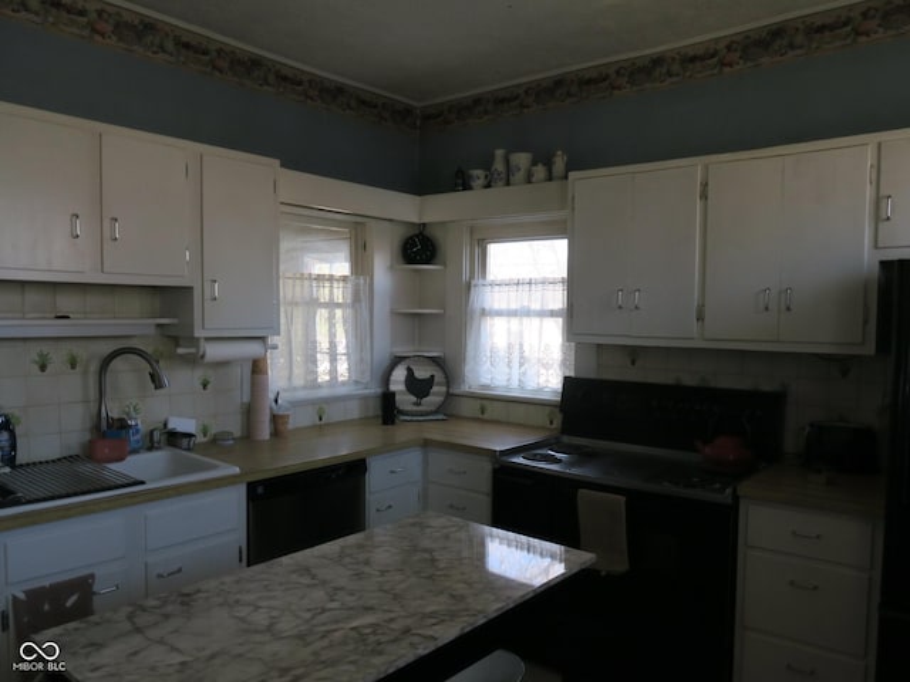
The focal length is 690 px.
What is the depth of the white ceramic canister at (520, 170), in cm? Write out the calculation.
Edge pixels: (520, 151), (520, 185)
Real size ≈ 17.8 cm
Apparent size = 185 − 151 = 34 px
Depth = focal length × real size ÷ apparent size = 690 × 17.8 ÷ 34 = 361.2 cm
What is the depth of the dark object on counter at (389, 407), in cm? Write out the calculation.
Edge pixels: (388, 390), (389, 425)
Real size ≈ 19.3 cm
Apparent size = √((389 − 388)² + (425 − 390)²) = 35 px
Depth = focal length × real size ÷ apparent size = 690 × 19.3 ÷ 35 = 380.5 cm
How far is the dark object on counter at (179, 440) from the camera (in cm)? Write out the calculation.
Edge pixels: (166, 438), (195, 441)
Real size ≈ 12.8 cm
Apparent size = √((195 − 166)² + (441 − 438)²) = 29 px
Depth = focal length × real size ÷ apparent size = 690 × 12.8 ÷ 29 = 304.6 cm
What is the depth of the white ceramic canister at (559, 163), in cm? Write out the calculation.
Edge pixels: (558, 150), (559, 180)
Real size ≈ 15.3 cm
Apparent size = √((559 − 558)² + (180 − 150)²) = 30 px
Depth = focal length × real size ÷ apparent size = 690 × 15.3 ÷ 30 = 351.9 cm
